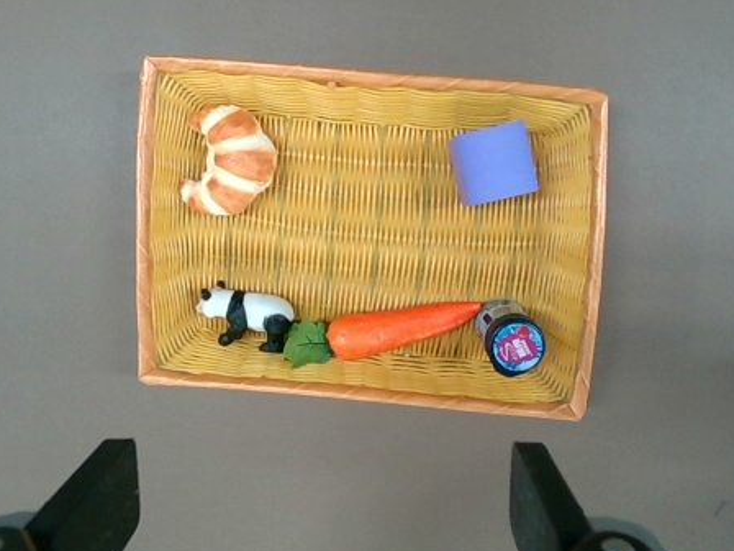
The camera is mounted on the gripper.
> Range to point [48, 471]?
Looks like 25.4 inches.
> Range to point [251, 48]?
Looks like 22.8 inches.
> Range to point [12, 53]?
Looks like 23.0 inches.
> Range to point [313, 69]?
Looks like 20.6 inches.
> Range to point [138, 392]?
Looks like 24.8 inches.
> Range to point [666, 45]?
Looks like 22.4 inches.
